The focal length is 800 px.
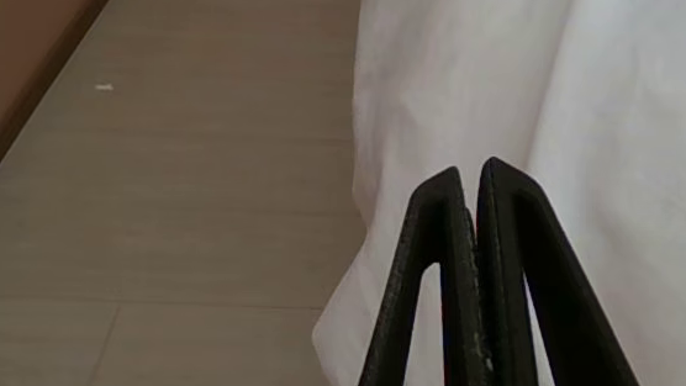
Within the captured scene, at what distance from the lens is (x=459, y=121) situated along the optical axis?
0.323 meters

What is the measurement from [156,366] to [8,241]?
35.6cm

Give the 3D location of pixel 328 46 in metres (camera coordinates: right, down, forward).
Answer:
(-0.027, -0.313, 1.742)

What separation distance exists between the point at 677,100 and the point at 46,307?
3.326 feet

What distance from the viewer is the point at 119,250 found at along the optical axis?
1.208 meters

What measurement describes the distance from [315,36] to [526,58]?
1485 millimetres

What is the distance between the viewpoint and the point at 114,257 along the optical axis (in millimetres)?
1193

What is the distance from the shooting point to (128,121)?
1491 mm

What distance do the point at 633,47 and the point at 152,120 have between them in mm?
1303

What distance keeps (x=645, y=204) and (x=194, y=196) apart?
112.1 cm

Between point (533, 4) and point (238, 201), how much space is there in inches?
39.36

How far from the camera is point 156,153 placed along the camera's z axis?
141.2 cm

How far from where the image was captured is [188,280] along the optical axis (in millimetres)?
1155

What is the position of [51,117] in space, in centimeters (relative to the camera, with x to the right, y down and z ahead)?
(-52.6, -13.5, 150.2)

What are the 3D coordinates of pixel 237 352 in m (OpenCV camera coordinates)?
(-0.135, 0.208, 1.045)

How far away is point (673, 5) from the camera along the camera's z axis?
0.285m

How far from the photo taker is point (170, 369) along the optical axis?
1.023 meters

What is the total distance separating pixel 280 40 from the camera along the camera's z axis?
5.774 feet
